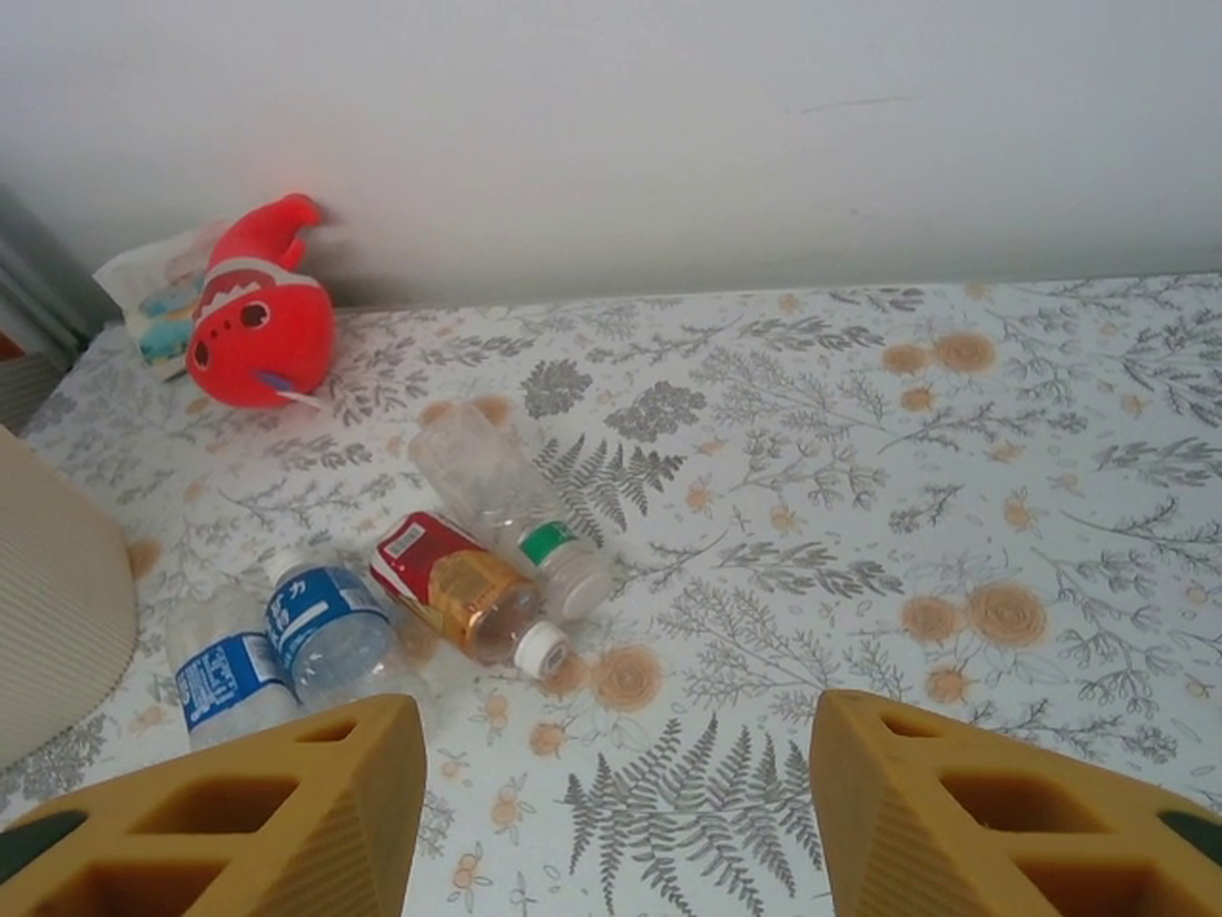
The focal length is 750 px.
For a two-finger grasp, how wide is the red-orange fish plush at 260,344? Report lengths in centimeters. No need to be exact. -> Around 11 cm across.
For a two-finger grasp, how wide is the white-capped bottle at 489,486? Report lengths in centimeters. No need to be exact. -> Around 5 cm across.
whats closer to the camera the white-capped bottle at 489,486 or the red-orange fish plush at 260,344 -> The white-capped bottle, it seems.
